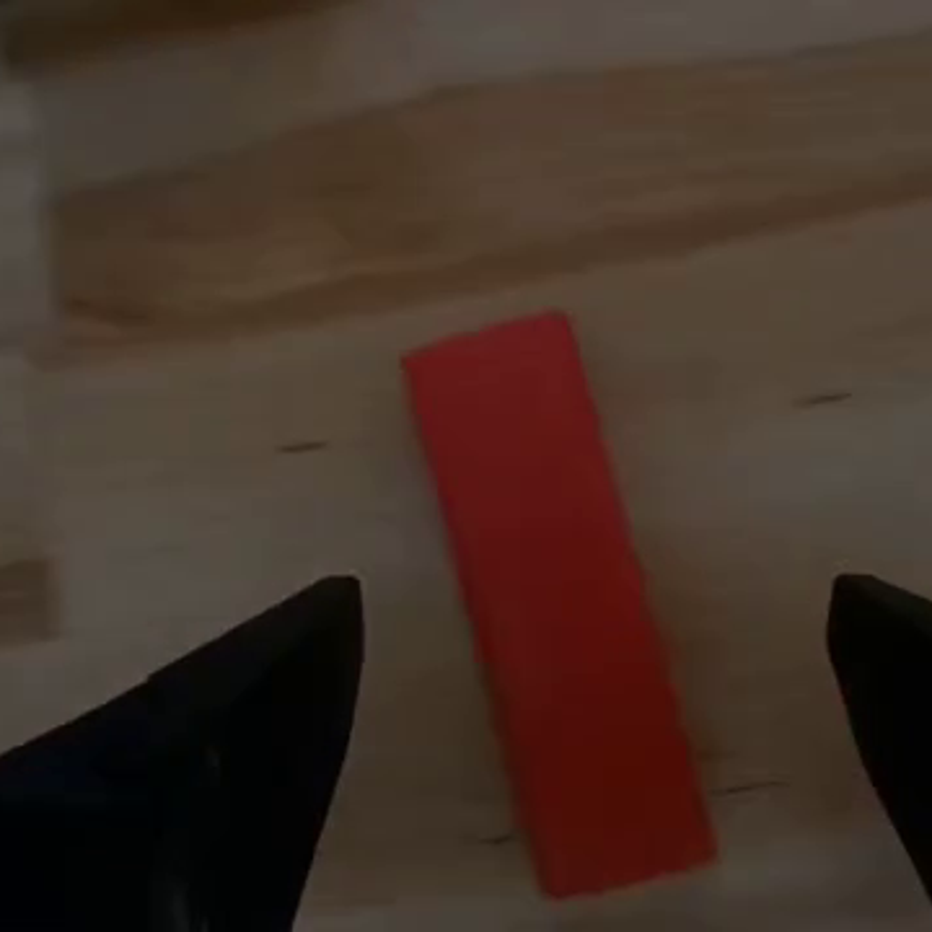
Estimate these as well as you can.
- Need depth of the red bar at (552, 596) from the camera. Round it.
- 5 inches
